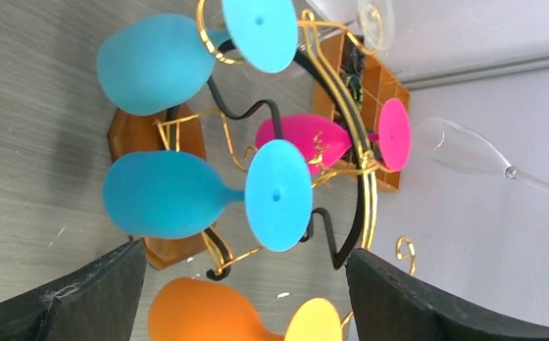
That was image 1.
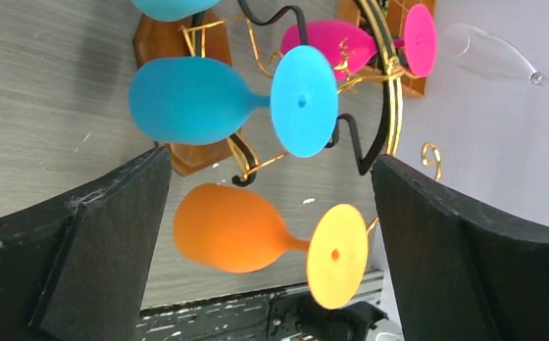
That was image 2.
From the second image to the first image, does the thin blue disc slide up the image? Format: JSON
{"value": "no"}

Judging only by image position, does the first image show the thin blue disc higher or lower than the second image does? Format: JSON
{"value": "lower"}

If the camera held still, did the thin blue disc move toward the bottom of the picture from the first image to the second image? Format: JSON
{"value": "no"}

